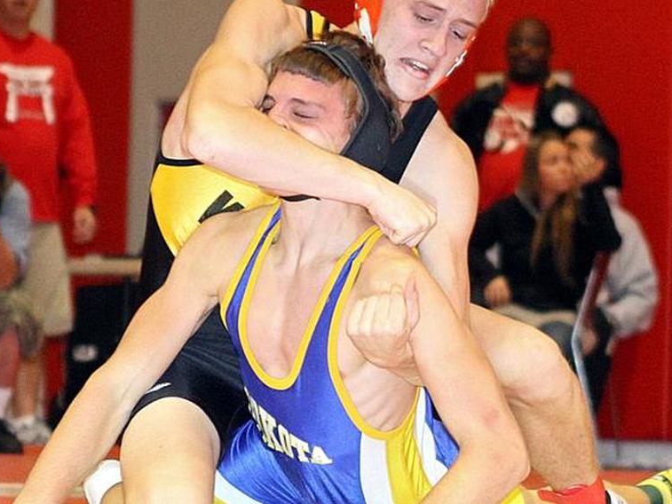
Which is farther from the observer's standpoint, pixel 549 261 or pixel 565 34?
pixel 565 34

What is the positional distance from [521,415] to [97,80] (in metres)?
14.7

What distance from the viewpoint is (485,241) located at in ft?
43.9

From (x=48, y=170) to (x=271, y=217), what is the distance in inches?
326

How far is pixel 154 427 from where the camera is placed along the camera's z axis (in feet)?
19.8

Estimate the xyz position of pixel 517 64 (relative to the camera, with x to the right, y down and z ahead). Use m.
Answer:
(0.72, -0.74, 13.72)

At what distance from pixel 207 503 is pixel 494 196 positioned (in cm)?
827

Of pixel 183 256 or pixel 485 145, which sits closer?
pixel 183 256

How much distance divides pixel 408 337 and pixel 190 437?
2.59ft

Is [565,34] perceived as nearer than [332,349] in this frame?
No

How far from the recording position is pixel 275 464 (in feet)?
20.8

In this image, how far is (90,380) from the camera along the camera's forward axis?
19.5 ft

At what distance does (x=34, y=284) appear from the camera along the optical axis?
1434 cm

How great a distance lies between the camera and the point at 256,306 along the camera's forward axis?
6039 millimetres

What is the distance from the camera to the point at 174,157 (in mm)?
6946

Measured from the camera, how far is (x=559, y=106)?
44.2 ft

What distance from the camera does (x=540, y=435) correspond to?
6.74 meters

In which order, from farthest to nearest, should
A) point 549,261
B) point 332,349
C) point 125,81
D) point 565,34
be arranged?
point 125,81 > point 565,34 > point 549,261 > point 332,349

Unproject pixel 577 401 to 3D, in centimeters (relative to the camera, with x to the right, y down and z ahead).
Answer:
(47, 29, 672)

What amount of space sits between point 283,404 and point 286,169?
0.59 m

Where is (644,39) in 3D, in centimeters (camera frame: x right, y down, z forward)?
(143, -99, 1607)

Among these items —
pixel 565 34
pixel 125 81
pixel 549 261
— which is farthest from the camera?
pixel 125 81

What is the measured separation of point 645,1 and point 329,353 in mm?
10450
